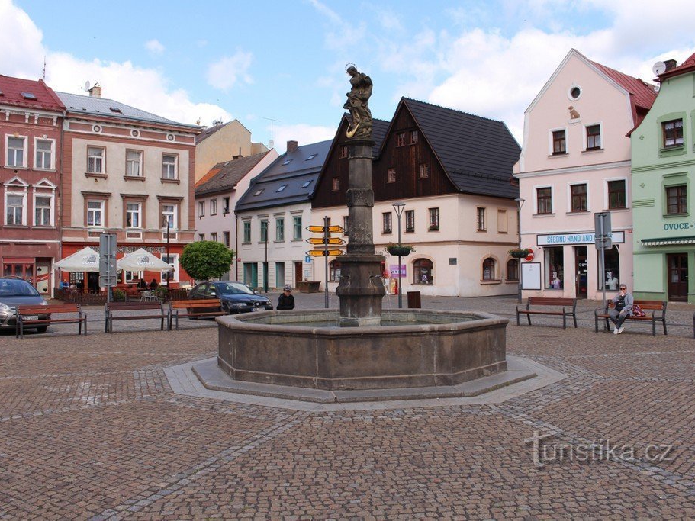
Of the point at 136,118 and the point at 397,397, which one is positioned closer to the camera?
the point at 397,397

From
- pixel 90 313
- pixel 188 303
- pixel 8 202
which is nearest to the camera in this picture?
pixel 188 303

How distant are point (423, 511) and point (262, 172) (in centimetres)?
5339

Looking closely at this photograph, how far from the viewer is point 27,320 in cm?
1831

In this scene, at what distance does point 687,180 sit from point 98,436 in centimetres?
2904

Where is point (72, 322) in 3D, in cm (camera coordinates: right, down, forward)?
(-757, 170, 1823)

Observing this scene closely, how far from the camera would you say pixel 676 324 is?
19.4 meters

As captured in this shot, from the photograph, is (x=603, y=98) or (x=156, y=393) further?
(x=603, y=98)

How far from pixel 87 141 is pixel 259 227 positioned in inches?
627

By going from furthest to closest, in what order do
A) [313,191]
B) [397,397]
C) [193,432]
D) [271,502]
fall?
[313,191], [397,397], [193,432], [271,502]

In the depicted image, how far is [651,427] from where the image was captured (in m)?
7.30

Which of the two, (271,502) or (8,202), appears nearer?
(271,502)

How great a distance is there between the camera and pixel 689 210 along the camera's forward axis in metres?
29.3

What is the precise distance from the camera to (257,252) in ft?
177

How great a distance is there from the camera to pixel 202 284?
2542 cm

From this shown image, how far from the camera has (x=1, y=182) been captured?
38.7 metres

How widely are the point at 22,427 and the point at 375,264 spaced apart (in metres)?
5.90

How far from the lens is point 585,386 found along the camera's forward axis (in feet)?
32.2

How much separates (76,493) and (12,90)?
41648 mm

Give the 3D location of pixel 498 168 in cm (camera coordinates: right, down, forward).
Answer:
(1005, -609, 4382)

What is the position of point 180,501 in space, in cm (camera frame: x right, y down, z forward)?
(-132, 190, 521)

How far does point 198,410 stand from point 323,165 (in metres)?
40.1

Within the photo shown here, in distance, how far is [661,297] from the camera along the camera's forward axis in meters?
30.3
